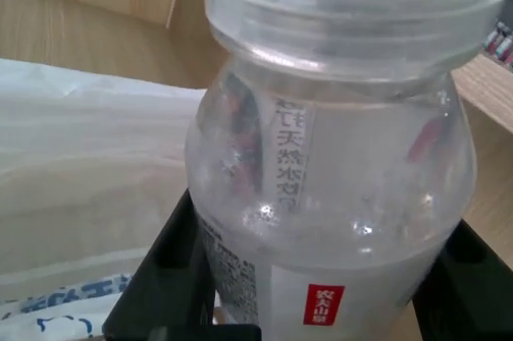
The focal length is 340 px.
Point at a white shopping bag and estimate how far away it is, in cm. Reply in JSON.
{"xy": [67, 136], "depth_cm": 27.3}
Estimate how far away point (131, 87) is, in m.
0.256
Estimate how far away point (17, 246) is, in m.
0.266
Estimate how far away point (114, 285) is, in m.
0.270
